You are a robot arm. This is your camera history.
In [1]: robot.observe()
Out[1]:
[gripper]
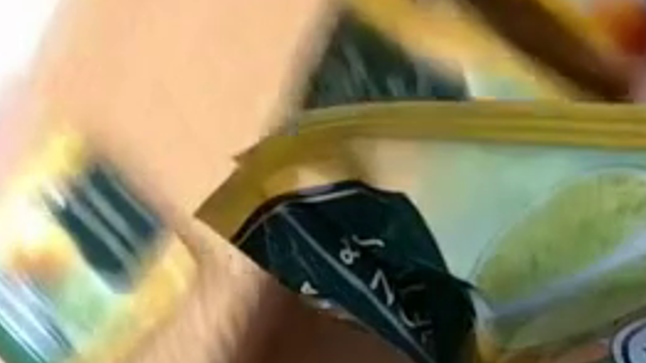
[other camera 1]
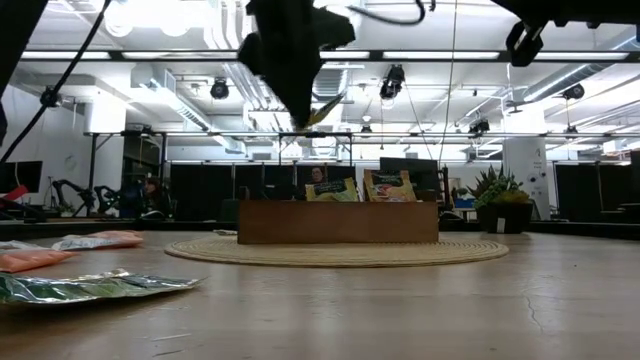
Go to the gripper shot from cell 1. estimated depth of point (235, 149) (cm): 27
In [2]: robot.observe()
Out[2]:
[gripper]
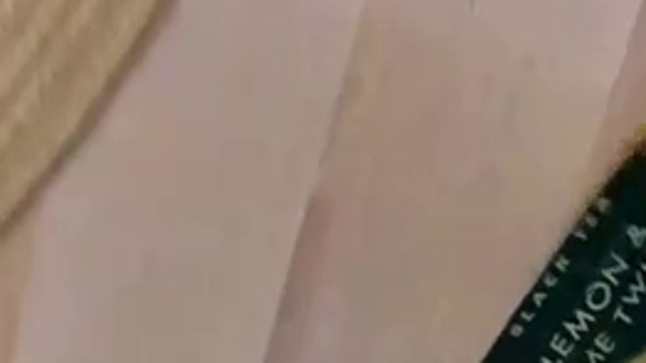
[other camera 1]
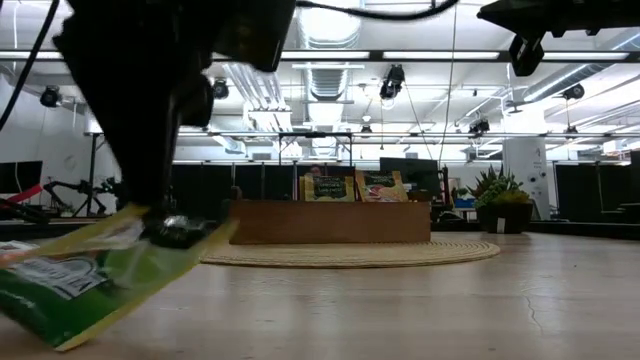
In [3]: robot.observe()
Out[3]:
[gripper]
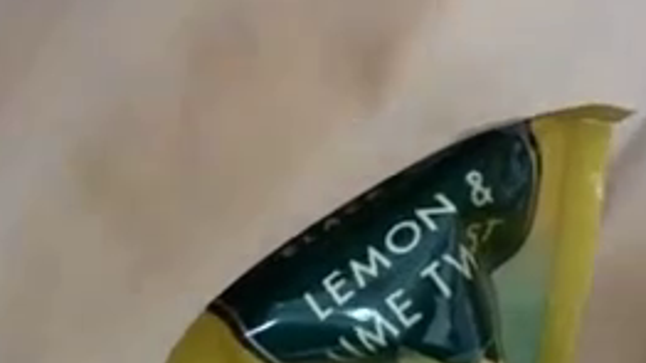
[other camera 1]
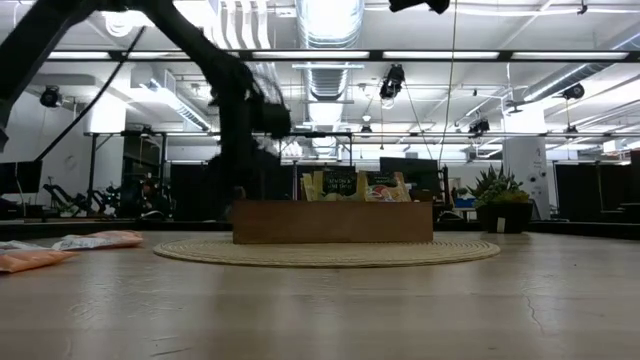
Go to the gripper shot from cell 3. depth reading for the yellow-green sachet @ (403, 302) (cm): 9
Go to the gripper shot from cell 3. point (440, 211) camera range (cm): 9
